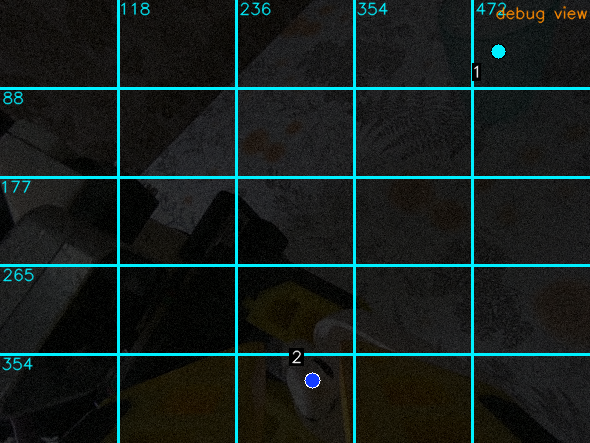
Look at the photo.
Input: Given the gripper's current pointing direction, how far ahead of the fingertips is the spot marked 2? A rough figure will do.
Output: 1 centimeter
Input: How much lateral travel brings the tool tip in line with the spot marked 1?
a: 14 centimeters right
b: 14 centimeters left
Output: a
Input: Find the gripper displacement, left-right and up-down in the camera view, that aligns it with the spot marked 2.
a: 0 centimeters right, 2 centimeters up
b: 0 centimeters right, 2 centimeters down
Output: b
